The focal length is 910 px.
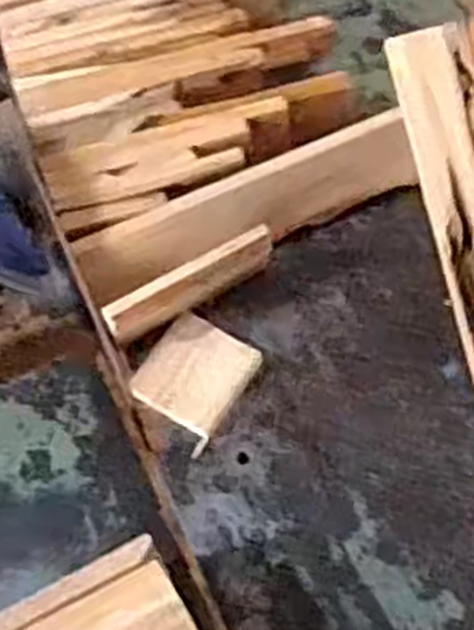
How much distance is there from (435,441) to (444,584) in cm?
9.9

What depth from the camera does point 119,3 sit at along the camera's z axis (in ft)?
2.46

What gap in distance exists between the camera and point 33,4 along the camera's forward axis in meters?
0.75

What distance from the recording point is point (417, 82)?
490 millimetres

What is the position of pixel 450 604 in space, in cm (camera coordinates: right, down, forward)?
(13.6, 18.5, 57.2)

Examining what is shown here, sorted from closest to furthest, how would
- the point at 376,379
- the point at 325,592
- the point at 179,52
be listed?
the point at 325,592
the point at 376,379
the point at 179,52

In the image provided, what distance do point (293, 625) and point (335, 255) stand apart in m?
0.28

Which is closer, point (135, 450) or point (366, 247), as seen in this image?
point (135, 450)

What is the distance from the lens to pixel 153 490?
61.6cm

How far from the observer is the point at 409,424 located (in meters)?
0.64

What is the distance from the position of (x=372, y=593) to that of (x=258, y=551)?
0.08 m

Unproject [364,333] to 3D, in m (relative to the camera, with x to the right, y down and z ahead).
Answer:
(0.094, 0.014, 0.670)

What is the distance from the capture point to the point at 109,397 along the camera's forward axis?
2.133ft

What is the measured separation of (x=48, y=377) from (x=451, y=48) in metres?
0.37

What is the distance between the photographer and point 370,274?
68.9 centimetres

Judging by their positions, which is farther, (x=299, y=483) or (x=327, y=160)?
(x=327, y=160)

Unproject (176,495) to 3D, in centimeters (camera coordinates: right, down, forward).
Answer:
(-4.0, 12.2, 61.3)

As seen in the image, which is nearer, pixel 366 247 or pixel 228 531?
pixel 228 531

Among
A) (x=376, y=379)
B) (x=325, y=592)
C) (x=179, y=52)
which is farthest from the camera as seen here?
(x=179, y=52)

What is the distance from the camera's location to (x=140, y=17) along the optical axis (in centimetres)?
74.4

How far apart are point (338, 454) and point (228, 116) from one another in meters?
0.27

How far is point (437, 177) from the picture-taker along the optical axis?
1.594ft

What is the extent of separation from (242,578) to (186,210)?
262 millimetres
